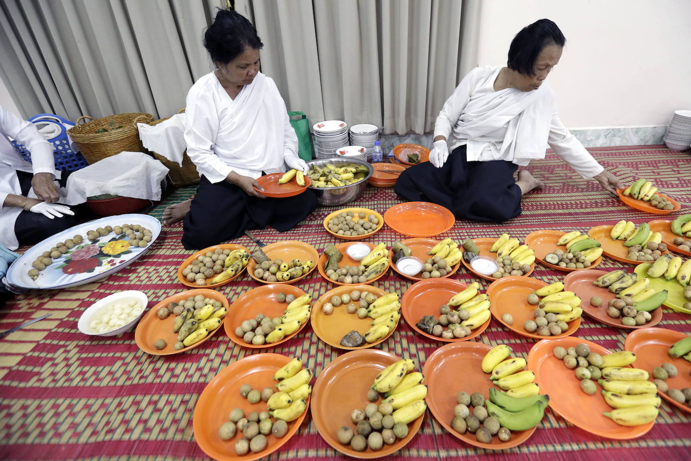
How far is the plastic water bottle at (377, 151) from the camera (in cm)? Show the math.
Opposite edges: (377, 140), (377, 162)
Actual size: about 27.1 cm
Size in pixels = 162 - 140 = 22 px
Focal length: about 330 px
Distance from the camera = focal length * actual size / size in pixels = 330 * 27.1 / 22 = 406.5 cm
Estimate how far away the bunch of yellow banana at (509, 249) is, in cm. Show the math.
Opposite edges: (493, 243), (533, 261)
Actual size: about 31.4 cm
Size in pixels = sqrt((533 - 493)^2 + (261 - 243)^2) = 44 px
Distance from the camera = focal length * actual size / size in pixels = 330 * 31.4 / 44 = 235.5 cm
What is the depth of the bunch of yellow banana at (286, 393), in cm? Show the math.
Opposite edges: (299, 358), (282, 421)
Actual size: about 28.8 cm
Size in pixels = sqrt((299 - 282)^2 + (421 - 358)^2) = 65 px
Distance from the camera = focal length * actual size / size in pixels = 330 * 28.8 / 65 = 146.2 cm
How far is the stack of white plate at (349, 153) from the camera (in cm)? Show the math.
Opposite edges: (336, 150), (367, 155)
Actual size: about 36.0 cm
Size in pixels = sqrt((367 - 336)^2 + (155 - 150)^2) = 31 px
Distance from the camera = focal length * actual size / size in pixels = 330 * 36.0 / 31 = 383.2 cm
